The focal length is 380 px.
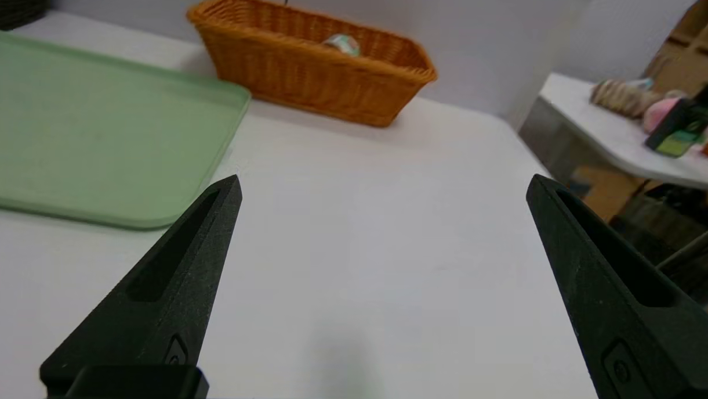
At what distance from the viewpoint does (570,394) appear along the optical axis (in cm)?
23.5

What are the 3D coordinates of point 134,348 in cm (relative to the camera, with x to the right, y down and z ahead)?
(-3.6, 2.5, 6.1)

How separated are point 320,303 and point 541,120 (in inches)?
35.66

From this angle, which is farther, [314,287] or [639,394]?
[314,287]

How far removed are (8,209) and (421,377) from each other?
0.284 m

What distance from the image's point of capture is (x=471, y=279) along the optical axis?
0.299m

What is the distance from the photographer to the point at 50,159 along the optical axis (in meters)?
0.287

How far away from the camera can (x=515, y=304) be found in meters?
0.289

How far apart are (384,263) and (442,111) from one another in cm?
39.8

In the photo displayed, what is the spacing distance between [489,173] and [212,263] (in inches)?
16.79

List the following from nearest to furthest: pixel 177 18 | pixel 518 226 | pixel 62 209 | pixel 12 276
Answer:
pixel 12 276 → pixel 62 209 → pixel 518 226 → pixel 177 18

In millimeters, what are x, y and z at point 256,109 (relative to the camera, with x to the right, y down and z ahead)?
(-117, -108, 452)

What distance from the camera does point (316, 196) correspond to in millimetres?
339

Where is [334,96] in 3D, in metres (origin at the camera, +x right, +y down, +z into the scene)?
(-0.024, -0.126, 0.459)

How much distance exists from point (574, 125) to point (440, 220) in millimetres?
564

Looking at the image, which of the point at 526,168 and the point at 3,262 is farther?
the point at 526,168

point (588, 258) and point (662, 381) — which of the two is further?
point (588, 258)

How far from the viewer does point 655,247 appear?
1.377 meters

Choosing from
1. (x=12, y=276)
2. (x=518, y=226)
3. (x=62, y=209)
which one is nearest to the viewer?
(x=12, y=276)

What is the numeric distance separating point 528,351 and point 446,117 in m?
0.413

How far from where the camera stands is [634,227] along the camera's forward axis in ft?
4.712

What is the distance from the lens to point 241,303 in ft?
0.753

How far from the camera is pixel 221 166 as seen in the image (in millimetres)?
340
